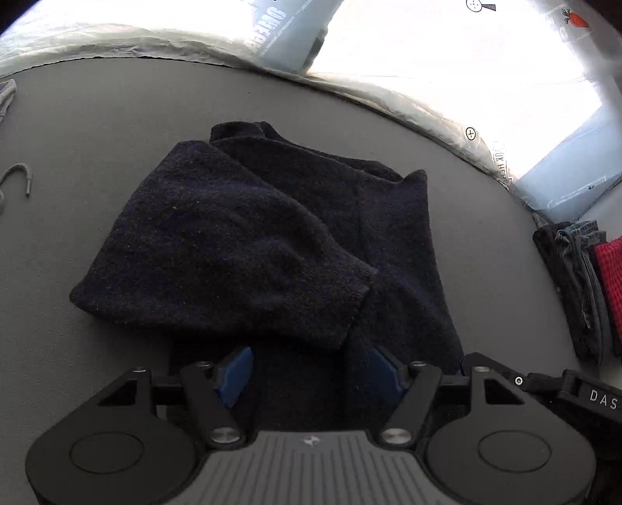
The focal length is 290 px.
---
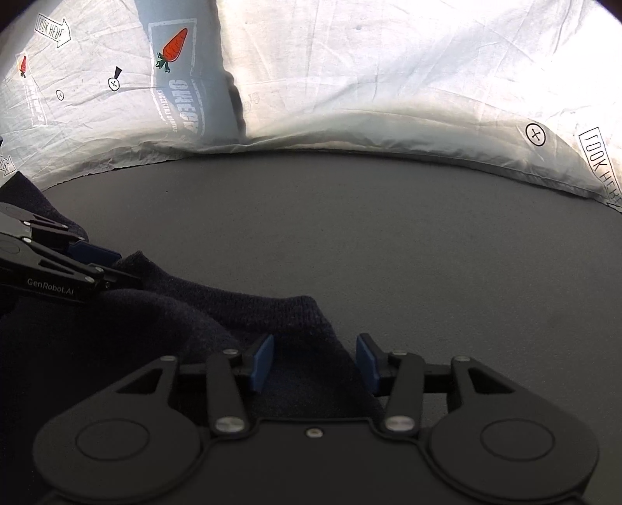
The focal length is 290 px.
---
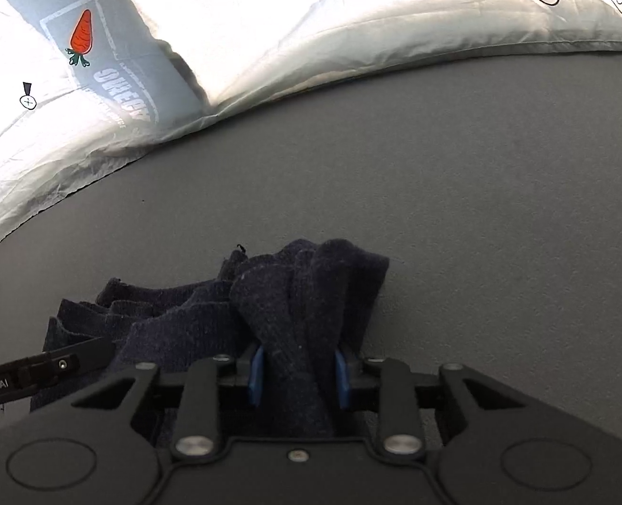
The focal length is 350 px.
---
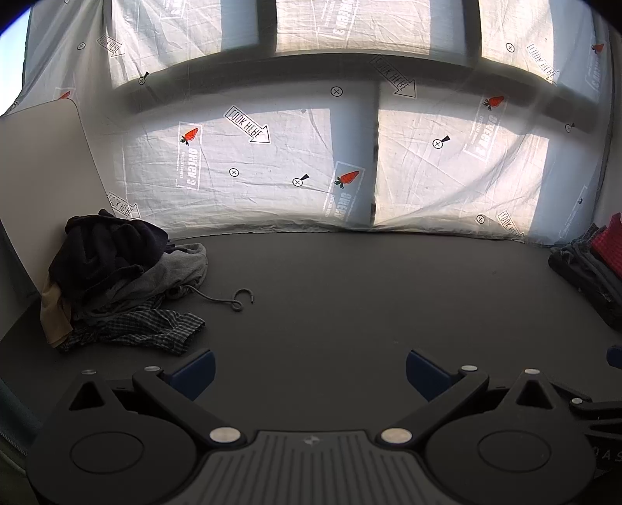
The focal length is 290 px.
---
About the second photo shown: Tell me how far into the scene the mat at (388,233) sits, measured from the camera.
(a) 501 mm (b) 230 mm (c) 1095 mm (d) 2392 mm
b
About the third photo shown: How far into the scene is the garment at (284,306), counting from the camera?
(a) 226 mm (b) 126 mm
b
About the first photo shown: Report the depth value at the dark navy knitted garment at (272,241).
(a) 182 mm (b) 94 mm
a
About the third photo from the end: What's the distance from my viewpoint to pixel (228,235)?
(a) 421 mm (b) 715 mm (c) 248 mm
c
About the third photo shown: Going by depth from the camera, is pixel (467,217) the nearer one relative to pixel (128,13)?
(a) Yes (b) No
a
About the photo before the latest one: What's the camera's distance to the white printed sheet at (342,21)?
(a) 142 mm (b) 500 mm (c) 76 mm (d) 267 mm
d
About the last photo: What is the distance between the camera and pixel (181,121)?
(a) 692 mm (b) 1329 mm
a
